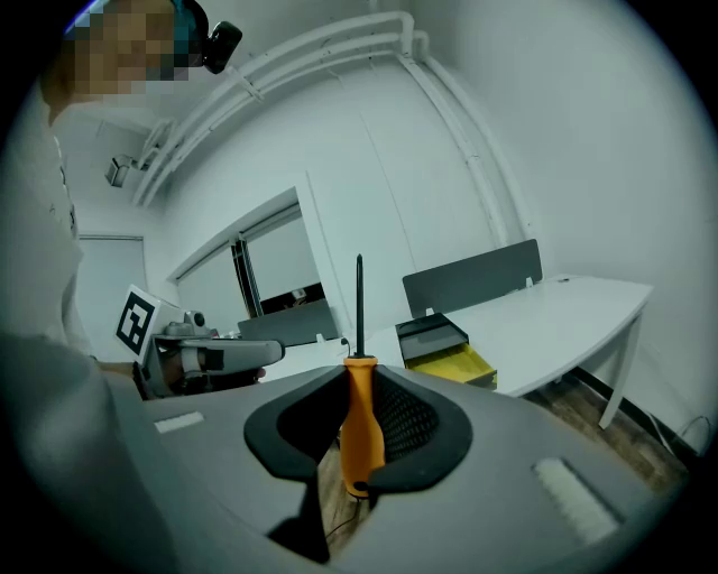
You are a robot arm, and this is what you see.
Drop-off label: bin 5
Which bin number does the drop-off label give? Bin 5
Which of point <323, 165> and point <486, 243> is the camera farther from? Point <323, 165>.
Does the gap between the lens and point <447, 276> exceed 400 mm? Yep.
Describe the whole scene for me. A wrist-level fisheye view shows black gripper fingers around an orange-handled screwdriver in a white room. Behind it are a white desk with grey divider panels and a dark box with a yellow interior. At left is a person with a blurred face, next to another gripper device carrying a black-and-white square marker.
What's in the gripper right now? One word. Screwdriver
Is point <470, 242> nearer to the point the photo was taken from than the orange-handled screwdriver at <360, 424>? Nope.
Give me the range from the camera to point <318, 360>. 746 mm.
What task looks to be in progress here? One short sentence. Someone seems to be using hand-held grippers to pick up and move a tool.
